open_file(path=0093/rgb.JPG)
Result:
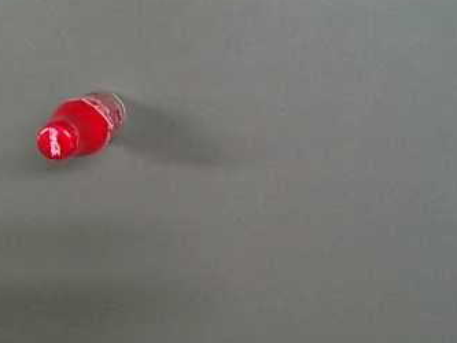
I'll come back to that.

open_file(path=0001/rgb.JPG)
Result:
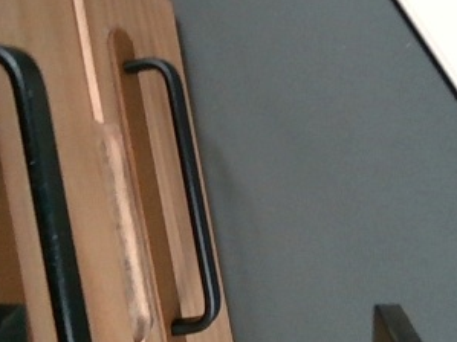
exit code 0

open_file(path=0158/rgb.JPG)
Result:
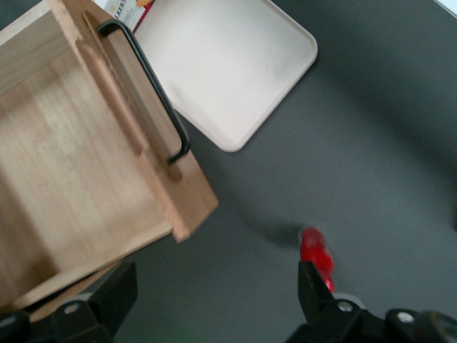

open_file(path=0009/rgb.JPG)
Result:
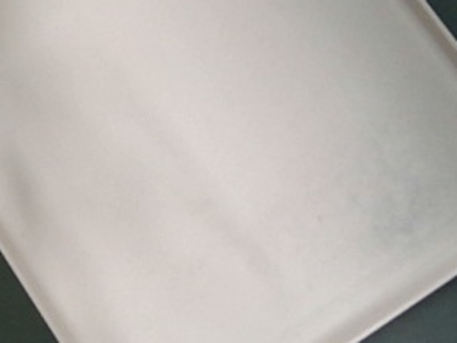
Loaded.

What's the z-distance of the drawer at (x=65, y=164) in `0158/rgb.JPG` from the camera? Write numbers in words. Thirty-seven centimetres.
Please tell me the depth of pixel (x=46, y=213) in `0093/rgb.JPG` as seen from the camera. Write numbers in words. Fifty-nine centimetres.
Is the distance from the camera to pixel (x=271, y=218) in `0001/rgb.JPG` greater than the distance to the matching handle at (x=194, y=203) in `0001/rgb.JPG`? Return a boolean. True
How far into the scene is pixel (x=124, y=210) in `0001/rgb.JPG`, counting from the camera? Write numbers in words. Thirty-four centimetres.
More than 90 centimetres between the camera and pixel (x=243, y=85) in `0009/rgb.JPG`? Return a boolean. False
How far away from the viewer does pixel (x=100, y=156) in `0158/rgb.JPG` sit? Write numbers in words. Thirty-six centimetres.
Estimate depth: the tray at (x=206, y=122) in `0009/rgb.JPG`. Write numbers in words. Thirty-eight centimetres.
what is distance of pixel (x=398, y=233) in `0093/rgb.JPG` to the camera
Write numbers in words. Sixty-two centimetres.
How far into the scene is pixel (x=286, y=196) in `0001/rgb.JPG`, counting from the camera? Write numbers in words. Forty-eight centimetres.
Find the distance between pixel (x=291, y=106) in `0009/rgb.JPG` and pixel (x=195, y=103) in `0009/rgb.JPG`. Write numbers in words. Five centimetres.
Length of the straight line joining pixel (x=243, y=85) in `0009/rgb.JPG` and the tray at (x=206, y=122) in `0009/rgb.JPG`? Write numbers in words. Three centimetres.
